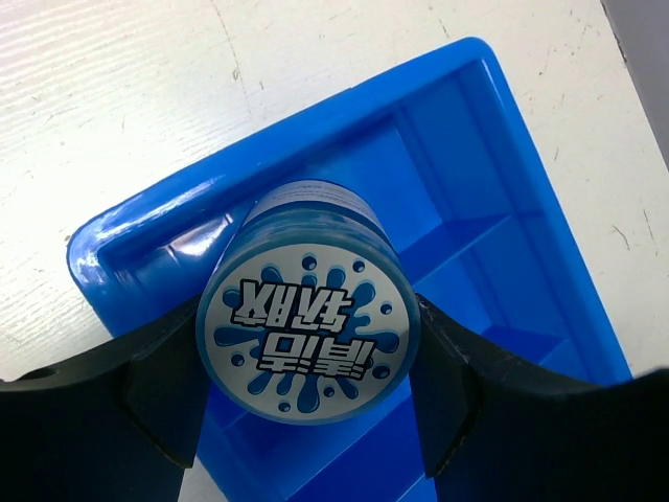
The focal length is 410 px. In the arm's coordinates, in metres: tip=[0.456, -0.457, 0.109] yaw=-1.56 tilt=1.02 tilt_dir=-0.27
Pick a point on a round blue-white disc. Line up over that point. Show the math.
Round blue-white disc: at (308, 314)
Going straight down, the gripper lands at: (311, 301)
Gap right in the image ≈ -0.016 m
Gap up in the image ≈ -0.002 m
Image right, in the arm's axes = (cos(yaw), sin(yaw)) = (cos(-1.56), sin(-1.56)) = (0.011, -1.000)
Image up, in the arm's axes = (-sin(yaw), cos(yaw)) = (1.000, 0.011)
Move = gap right × image right + gap up × image up = -0.016 × (0.011, -1.000) + (-0.002) × (1.000, 0.011) = (-0.002, 0.016) m
Goal = tip + move = (0.456, -0.457) + (-0.002, 0.016) = (0.454, -0.441) m
Distance to move = √((-0.002)² + 0.016²) = 0.016 m
Lined up to begin with (within 0.02 m)? 0.016 < 0.02, so yes
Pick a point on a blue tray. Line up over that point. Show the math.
Blue tray: at (157, 214)
Going straight down, the gripper lands at: (311, 301)
Gap right in the image ≈ -0.053 m
Gap up in the image ≈ 0.028 m
Image right, in the arm's axes = (cos(yaw), sin(yaw)) = (cos(-1.56), sin(-1.56)) = (0.011, -1.000)
Image up, in the arm's axes = (-sin(yaw), cos(yaw)) = (1.000, 0.011)
Move = gap right × image right + gap up × image up = -0.053 × (0.011, -1.000) + 0.028 × (1.000, 0.011) = (0.027, 0.053) m
Goal = tip + move = (0.456, -0.457) + (0.027, 0.053) = (0.483, -0.404) m
Distance to move = √(0.027² + 0.053²) = 0.059 m
Lined up to begin with (within 0.02 m)? 0.059 ≥ 0.02, so no
